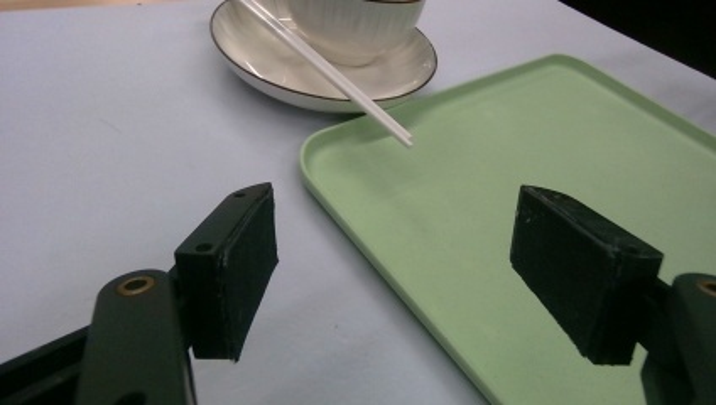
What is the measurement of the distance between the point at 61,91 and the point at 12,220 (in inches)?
4.24

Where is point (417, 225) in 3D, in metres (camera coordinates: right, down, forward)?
(0.036, 0.014, 0.221)

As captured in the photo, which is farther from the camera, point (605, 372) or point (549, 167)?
point (549, 167)

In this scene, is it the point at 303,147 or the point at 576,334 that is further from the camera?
the point at 303,147

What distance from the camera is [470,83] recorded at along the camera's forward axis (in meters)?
0.326

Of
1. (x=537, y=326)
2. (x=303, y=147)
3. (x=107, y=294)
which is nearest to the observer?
(x=107, y=294)

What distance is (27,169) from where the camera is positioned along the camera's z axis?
7.81 inches

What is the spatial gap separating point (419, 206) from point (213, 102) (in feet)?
0.538

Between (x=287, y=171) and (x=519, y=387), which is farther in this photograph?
(x=287, y=171)

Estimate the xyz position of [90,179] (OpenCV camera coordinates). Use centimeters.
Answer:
(-14.9, -1.3, 20.2)

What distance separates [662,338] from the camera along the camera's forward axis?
0.064m

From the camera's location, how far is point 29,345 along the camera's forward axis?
14.6 cm

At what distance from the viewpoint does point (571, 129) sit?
1.086ft

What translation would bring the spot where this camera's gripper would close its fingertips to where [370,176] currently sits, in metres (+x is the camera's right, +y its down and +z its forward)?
(-0.002, -0.019, 0.128)

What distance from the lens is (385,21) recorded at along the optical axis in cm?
26.3

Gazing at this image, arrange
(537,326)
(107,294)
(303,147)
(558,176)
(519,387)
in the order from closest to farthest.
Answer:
(107,294) < (519,387) < (537,326) < (303,147) < (558,176)

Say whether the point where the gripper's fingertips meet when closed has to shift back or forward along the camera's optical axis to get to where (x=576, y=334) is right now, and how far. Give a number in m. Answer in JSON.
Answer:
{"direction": "back", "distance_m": 0.033}

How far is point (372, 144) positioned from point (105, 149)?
0.547 ft

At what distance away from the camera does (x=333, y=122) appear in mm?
270

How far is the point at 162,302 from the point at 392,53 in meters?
0.308

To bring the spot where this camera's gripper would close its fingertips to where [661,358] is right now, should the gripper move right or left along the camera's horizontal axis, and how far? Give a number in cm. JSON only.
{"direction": "right", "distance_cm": 4.4}

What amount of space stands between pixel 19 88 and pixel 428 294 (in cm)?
28.7

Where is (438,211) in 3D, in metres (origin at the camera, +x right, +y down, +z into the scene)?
(0.050, 0.006, 0.231)

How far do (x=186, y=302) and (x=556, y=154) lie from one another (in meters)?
0.308

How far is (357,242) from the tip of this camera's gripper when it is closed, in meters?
0.090

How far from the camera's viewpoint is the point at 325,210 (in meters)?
0.218

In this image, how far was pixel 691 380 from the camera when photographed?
54 millimetres
